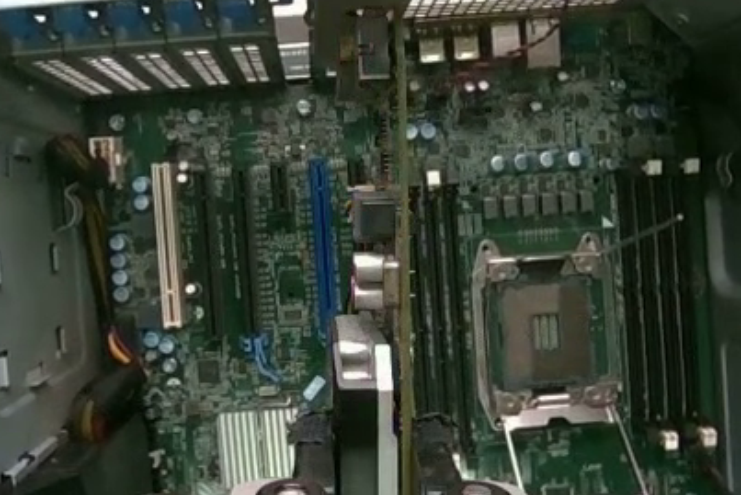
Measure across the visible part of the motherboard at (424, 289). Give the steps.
Physical size ≈ 31.8 cm
Edge pixels: (119, 314), (704, 267)
Size in the image = sqrt((704 - 119)^2 + (314 - 267)^2) = 587 px
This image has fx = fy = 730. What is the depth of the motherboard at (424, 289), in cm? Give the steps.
Depth = focal length * physical size / size in the image = 730 * 31.8 / 587 = 39.5 cm
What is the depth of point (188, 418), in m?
0.391
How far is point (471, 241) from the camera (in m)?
0.392
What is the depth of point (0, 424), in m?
0.265
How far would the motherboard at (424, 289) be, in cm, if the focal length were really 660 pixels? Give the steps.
Depth = focal length * physical size / size in the image = 660 * 31.8 / 587 = 35.8 cm
